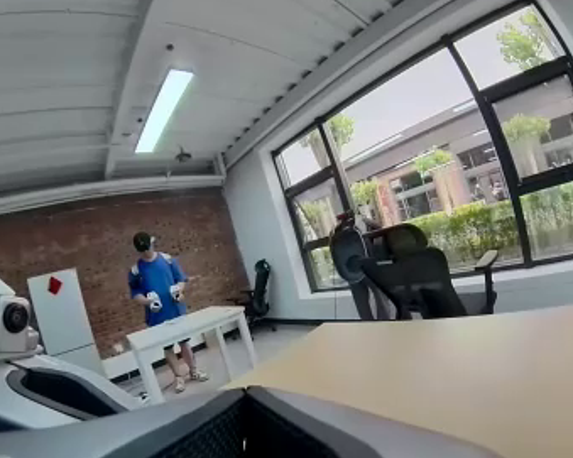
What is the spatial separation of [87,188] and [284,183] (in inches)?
102.82

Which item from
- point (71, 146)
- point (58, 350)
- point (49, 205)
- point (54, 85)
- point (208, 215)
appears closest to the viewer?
point (54, 85)

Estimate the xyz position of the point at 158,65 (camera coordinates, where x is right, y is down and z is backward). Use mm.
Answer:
(-1009, -1397, -1794)

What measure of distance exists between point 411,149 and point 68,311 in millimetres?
3869

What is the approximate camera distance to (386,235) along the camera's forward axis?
1204 millimetres

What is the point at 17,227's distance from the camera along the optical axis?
2098 millimetres

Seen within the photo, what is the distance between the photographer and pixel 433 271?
109.8 cm

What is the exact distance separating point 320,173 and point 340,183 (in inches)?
13.22

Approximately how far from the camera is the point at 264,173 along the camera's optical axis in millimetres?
3561

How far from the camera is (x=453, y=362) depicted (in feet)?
1.435

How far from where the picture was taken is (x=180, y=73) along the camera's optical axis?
5.236ft

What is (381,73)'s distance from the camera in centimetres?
245.7

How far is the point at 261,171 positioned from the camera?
3598 millimetres

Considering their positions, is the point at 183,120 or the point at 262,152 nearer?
the point at 183,120

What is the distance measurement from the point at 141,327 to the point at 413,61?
4370mm

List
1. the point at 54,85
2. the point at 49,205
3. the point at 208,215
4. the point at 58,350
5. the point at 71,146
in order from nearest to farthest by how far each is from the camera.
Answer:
1. the point at 54,85
2. the point at 58,350
3. the point at 71,146
4. the point at 49,205
5. the point at 208,215

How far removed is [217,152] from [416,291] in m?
3.455

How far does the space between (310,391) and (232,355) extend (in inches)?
101.24

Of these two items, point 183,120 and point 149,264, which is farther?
point 183,120

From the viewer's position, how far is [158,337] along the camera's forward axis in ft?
4.680

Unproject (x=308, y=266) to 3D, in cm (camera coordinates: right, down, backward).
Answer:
(31.6, 52.1, -358.3)

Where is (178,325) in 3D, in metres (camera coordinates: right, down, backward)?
(-0.772, 0.688, -1.632)

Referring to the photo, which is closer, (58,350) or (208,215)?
(58,350)
